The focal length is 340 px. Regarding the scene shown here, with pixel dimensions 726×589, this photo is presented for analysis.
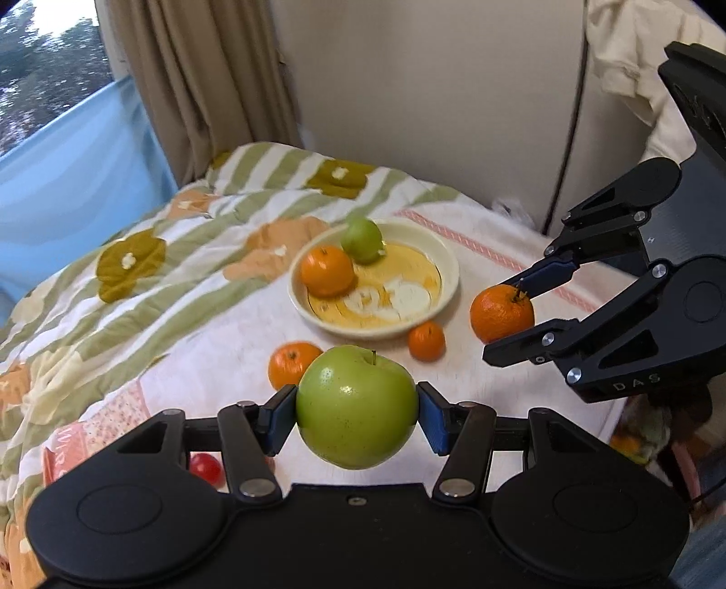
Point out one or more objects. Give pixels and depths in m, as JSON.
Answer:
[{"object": "small green apple", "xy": [362, 234], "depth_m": 0.404}, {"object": "cream plate", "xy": [447, 272], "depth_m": 0.381}, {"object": "big green apple", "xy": [356, 408], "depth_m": 0.119}, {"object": "red tomato", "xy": [207, 469], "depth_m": 0.253}]

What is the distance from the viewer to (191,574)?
0.036 meters

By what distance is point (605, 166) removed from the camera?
0.630 metres

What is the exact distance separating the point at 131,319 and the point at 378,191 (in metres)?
0.709

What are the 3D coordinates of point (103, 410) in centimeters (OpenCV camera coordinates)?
(-32.1, 12.1, 32.3)

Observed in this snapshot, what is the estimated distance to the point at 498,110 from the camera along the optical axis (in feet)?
2.552

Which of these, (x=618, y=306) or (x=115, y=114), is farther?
(x=115, y=114)

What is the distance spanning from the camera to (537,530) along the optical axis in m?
0.044

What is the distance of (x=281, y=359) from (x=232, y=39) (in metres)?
1.376

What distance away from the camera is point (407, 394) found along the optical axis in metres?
0.128

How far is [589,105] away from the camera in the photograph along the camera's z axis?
1.828 ft

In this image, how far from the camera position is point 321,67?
1.065m

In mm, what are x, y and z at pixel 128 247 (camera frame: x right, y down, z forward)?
(-672, -196, 808)

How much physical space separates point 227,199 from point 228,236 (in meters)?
0.241

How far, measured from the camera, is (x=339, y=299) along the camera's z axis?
0.394m

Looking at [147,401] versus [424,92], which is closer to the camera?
[147,401]

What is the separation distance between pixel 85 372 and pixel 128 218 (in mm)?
876

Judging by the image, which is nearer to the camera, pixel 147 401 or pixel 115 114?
pixel 147 401
